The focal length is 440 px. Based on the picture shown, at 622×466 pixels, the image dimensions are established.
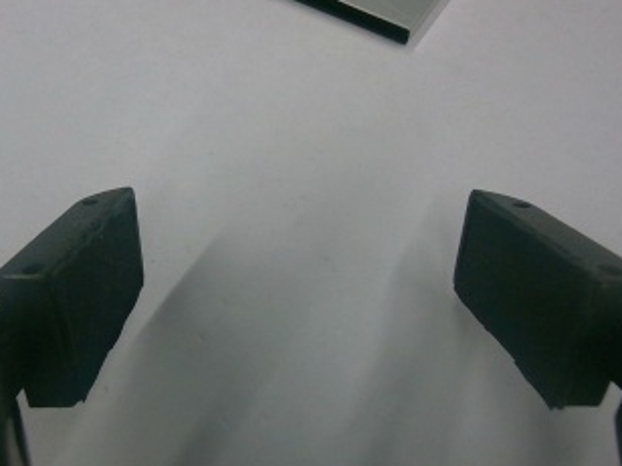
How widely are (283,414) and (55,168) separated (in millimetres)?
95

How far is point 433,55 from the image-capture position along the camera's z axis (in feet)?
0.478

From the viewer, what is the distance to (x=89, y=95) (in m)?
0.136

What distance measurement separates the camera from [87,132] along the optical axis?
12.9 centimetres

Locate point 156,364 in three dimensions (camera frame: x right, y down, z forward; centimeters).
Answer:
(-3.7, 3.1, 10.0)

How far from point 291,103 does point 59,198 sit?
0.074 meters

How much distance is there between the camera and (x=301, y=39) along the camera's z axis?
0.485 feet

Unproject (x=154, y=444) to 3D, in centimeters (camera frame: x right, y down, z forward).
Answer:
(-3.4, 4.7, 9.3)

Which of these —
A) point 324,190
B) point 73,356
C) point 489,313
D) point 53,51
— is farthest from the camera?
point 53,51

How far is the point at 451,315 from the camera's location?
10.8 centimetres

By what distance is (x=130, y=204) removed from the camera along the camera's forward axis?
0.094 metres

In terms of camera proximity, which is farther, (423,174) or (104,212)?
(423,174)

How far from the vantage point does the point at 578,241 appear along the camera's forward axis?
0.253ft

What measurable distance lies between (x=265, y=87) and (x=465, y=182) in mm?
67

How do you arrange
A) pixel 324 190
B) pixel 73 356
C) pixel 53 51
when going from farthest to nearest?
1. pixel 53 51
2. pixel 324 190
3. pixel 73 356

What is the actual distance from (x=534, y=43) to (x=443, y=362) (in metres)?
0.110

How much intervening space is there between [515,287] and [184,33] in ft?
0.428

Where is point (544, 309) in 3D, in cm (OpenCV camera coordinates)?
(3.9, 1.3, 7.8)

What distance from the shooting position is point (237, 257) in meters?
0.113

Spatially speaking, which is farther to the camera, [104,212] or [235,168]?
[235,168]

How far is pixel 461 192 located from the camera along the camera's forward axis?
0.123m

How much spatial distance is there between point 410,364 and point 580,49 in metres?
0.118

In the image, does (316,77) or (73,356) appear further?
(316,77)
